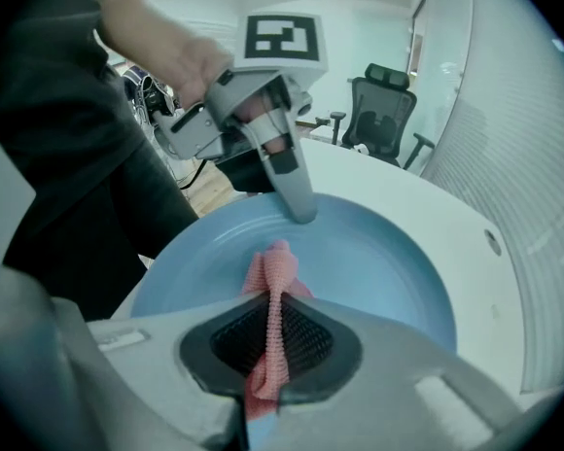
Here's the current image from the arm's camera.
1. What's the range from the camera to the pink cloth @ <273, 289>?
11 centimeters.
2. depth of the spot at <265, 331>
9 centimeters.
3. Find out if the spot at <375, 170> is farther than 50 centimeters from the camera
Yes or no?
No.
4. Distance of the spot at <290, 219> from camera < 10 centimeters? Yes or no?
No.
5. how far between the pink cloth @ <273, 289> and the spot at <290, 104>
14 centimeters.
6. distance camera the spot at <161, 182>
25 centimeters.
